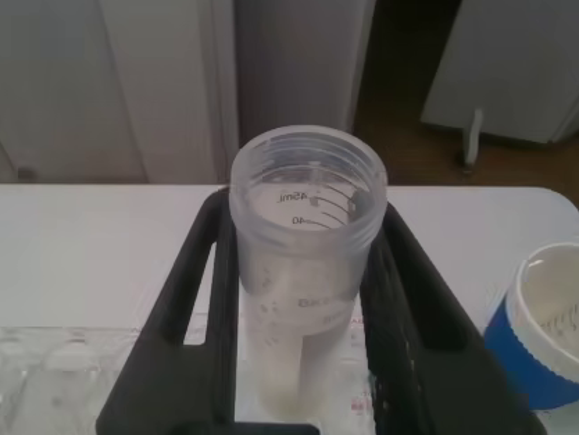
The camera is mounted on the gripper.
How far off is the spot at pixel column 11, row 412 from whoever took this picture, in cm? No need to be exact. 23 centimeters
Depth to the tube at pixel column 307, row 192, please. Use cm. No need to be exact. 12 centimeters
Depth ordering question: the spot at pixel column 576, row 267 in front of the spot at pixel column 532, row 64 relative to the camera? Answer yes or no. Yes
Check whether the distance from the camera to the spot at pixel column 461, row 120 exceeds 70 centimeters. Answer yes or no. Yes
If I'm looking through this camera, how far away is the spot at pixel column 333, row 34, in cm? No need to be exact. 91 centimeters
From this vantage point, how far off is the spot at pixel column 77, row 195, in cm? No need to be exact. 37 centimeters
From this vantage point, how far off is the spot at pixel column 164, row 380, in cm? No need to be exact. 7 centimeters
Distance of the tube at pixel column 307, row 192 relative to the spot at pixel column 77, row 195, in cm? No need to be exact. 31 centimeters
